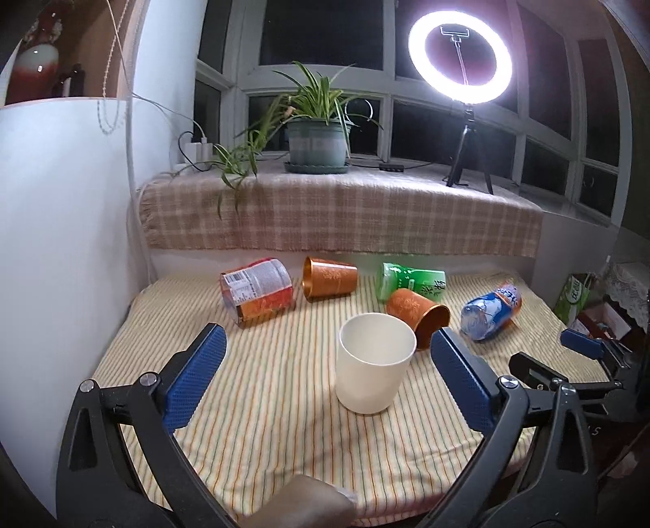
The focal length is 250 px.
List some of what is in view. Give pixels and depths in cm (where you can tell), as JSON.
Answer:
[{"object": "red-labelled jar", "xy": [258, 292], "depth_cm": 34.4}, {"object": "cream cup", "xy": [373, 363]}, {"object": "ring light", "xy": [461, 57]}, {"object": "potted plant", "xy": [316, 140], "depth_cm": 47.0}, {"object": "plaid-covered ledge", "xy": [341, 211], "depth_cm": 43.7}, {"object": "striped cloth", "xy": [264, 386], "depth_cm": 26.4}]

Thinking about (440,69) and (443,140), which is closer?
(440,69)

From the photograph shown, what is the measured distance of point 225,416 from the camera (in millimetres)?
217

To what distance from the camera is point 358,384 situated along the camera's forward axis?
0.21 m

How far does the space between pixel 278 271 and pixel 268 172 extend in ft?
0.79

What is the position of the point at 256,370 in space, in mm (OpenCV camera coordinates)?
(-88, 142, 286)

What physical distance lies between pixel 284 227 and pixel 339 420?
32.7cm

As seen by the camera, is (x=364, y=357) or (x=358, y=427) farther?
(x=364, y=357)

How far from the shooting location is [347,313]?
15.76 inches

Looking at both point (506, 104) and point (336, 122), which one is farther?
point (506, 104)

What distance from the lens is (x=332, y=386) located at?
0.888 ft

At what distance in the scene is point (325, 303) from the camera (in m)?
0.42

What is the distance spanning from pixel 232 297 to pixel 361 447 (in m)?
0.25

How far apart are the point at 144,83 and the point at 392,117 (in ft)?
3.39

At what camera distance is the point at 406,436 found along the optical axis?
0.671ft

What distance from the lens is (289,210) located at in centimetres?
43.1

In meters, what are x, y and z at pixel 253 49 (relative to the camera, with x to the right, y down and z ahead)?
(-0.334, -0.964, 0.822)

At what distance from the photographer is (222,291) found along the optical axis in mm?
374
